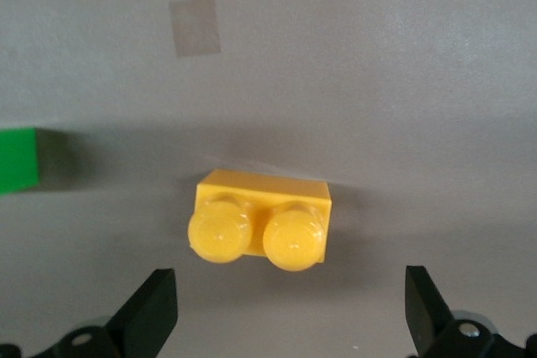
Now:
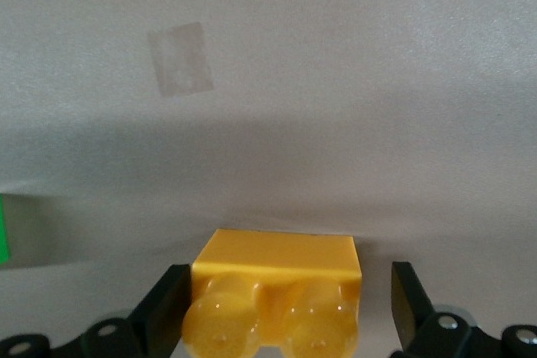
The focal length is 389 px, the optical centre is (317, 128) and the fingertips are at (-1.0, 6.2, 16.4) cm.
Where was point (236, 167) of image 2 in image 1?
[235, 119]
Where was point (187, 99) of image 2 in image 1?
[198, 59]
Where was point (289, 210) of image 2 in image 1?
[276, 157]
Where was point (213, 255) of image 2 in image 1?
[213, 181]
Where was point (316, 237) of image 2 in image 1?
[297, 180]
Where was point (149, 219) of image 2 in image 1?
[159, 157]
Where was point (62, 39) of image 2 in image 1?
[97, 2]
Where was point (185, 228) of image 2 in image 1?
[189, 167]
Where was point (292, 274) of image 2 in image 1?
[275, 197]
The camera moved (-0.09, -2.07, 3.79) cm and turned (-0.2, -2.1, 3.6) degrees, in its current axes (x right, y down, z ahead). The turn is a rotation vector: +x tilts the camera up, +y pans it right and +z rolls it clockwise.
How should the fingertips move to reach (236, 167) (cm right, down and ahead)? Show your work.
Same point in image 1: (235, 119)
Lens distortion: small
Without the rotation = (235, 119) rotated by (0.2, 2.1, -3.6) degrees = (249, 122)
Disparity in y = 122 - 167 = -45 px
Pixels from centre = 122 - 128 = -6 px
Depth = (focal length * move down - pixels from centre * move ahead) / disparity = (389 * (-2.07) - (-6) * 3.79) / (-45) = (-805.23 - (-22.74)) / (-45) = -782.49 / (-45) = 17.4 cm
Right of the camera = (x - centre x) * depth / focal length = (236 - 317) * 17.4 / 389 = -3.6 cm
Down from the camera = (y - centre y) * depth / focal length = (167 - 128) * 17.4 / 389 = 1.7 cm
Offset = (right, down, depth) - fingertips = (-3.6, 1.7, 17.4) - (-1.0, 6.2, 16.4) = (-2.6, -4.5, 1.0) cm
Is that point where the fingertips would close? no
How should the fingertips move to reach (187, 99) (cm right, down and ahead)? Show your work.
Same point in image 1: (198, 59)
Lens distortion: small
Without the rotation = (198, 59) rotated by (0.2, 2.1, -3.6) degrees = (209, 65)
Disparity in y = 65 - 99 = -34 px
Pixels from centre = 65 - 128 = -63 px
Depth = (focal length * move down - pixels from centre * move ahead) / disparity = (389 * (-2.07) - (-63) * 3.79) / (-34) = (-805.23 - (-238.77)) / (-34) = -566.46 / (-34) = 16.7 cm
Right of the camera = (x - centre x) * depth / focal length = (187 - 317) * 16.7 / 389 = -5.6 cm
Down from the camera = (y - centre y) * depth / focal length = (99 - 128) * 16.7 / 389 = -1.2 cm
Offset = (right, down, depth) - fingertips = (-5.6, -1.2, 16.7) - (-1.0, 6.2, 16.4) = (-4.6, -7.4, 0.3) cm
Is that point where the fingertips would close? no
